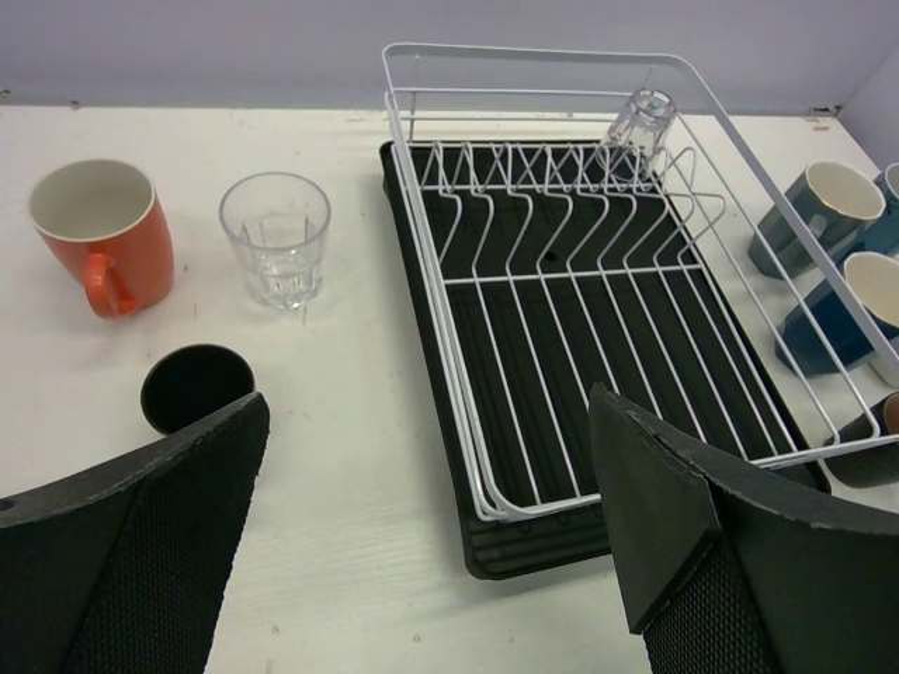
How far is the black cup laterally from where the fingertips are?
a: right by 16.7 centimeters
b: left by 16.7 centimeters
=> b
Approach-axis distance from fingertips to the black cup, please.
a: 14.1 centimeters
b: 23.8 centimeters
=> a
